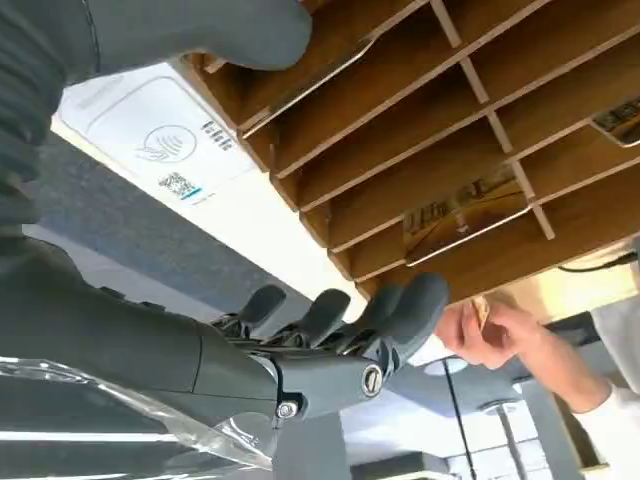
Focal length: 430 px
Prompt: What depth would a depth sensor at the camera report for the spot at (333, 50)? [cm] Leave out the unit.
Response: 18.1

Prompt: What depth would a depth sensor at the camera report for the spot at (185, 132)? [cm] Leave out the unit.
Response: 26.3

Prompt: What depth would a depth sensor at the camera report for the spot at (499, 242)? [cm] Leave out the unit.
Response: 22.7

